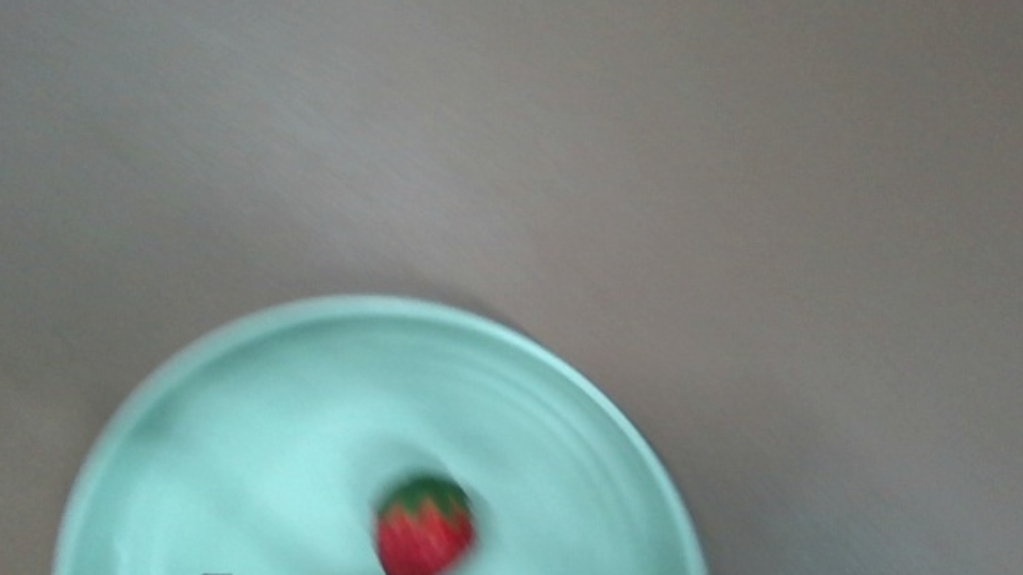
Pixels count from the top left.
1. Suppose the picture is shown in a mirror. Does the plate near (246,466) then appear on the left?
no
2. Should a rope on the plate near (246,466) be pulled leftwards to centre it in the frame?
no
